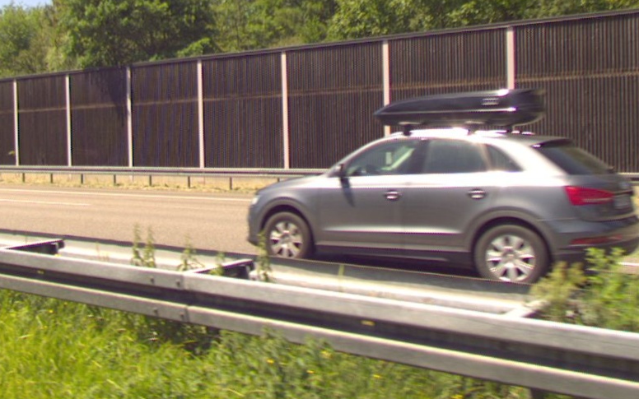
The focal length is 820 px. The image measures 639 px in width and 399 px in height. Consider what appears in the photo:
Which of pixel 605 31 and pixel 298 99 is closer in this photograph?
pixel 605 31

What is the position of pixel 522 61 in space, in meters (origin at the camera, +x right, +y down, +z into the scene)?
(5.69, -3.86, 24.43)

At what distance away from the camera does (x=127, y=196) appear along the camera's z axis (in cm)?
2706

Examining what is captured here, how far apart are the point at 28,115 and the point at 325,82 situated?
16.7m

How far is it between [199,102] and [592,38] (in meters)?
14.2

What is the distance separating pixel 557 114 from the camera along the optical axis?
2405cm

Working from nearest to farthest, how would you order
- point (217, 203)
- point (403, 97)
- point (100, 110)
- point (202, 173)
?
point (217, 203)
point (403, 97)
point (202, 173)
point (100, 110)

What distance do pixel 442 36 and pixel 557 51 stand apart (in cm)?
341

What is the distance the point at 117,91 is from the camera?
33.6 meters

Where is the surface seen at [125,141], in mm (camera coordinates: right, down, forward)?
(-8142, -2346, 33658)

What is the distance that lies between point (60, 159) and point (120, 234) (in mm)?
24015

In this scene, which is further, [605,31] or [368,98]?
[368,98]

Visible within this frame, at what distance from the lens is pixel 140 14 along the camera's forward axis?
33.5m

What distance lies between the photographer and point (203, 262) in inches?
411

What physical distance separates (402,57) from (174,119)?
33.1 ft

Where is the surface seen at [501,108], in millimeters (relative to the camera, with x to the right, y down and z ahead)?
(5208, -2635, 24949)

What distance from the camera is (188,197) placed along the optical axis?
25992mm

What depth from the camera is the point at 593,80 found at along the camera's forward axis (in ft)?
77.4

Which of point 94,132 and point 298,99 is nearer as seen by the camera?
point 298,99

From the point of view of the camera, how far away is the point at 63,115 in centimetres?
3572

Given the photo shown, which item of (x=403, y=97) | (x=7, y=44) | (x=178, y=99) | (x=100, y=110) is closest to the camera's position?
(x=403, y=97)

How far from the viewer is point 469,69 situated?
25.3 metres

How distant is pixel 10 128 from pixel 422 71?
21.6m
